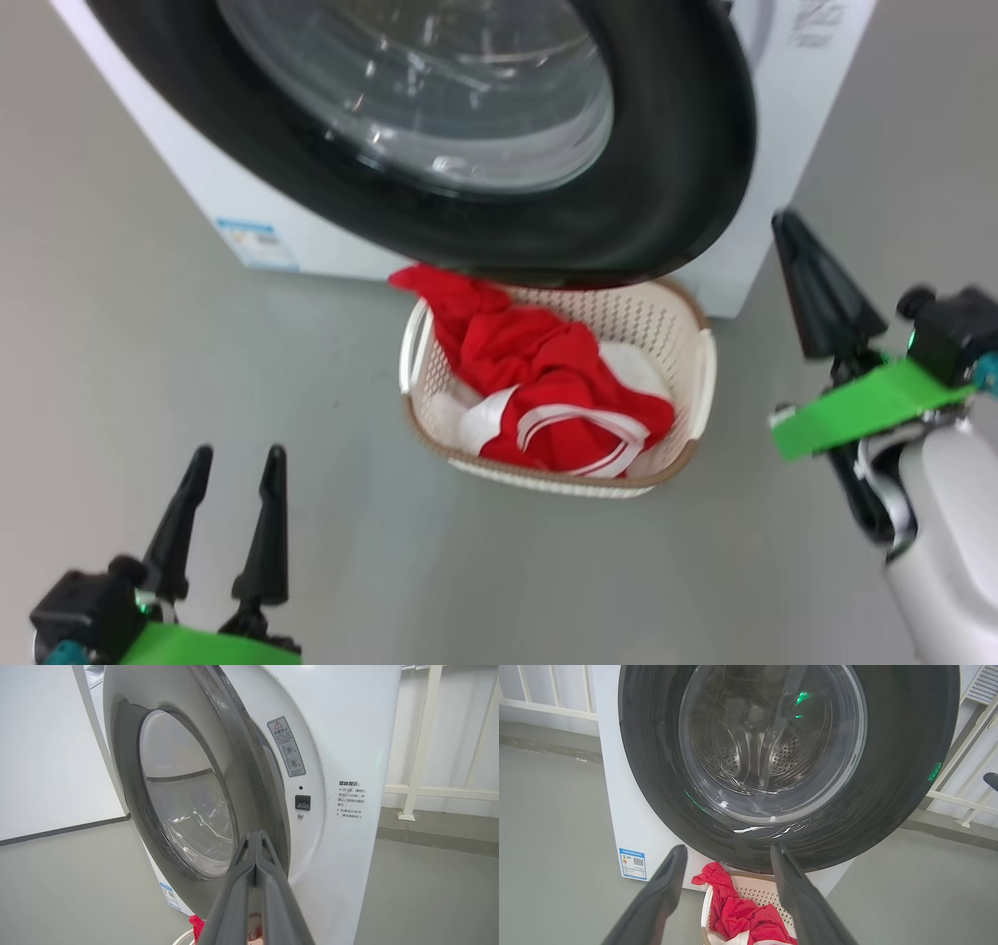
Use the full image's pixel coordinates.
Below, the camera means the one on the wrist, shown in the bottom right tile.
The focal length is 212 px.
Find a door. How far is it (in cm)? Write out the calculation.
Pixel: (906, 773)
Edge pixels: (631, 769), (939, 769)
Size in the image = 939 − 631 = 308 px
Real size ≈ 50.0 cm
Depth = focal length × real size ÷ size in the image = 212 × 50.0 ÷ 308 = 34.4 cm
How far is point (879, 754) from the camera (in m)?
0.343
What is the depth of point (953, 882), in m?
0.988
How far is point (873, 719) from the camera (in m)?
0.328
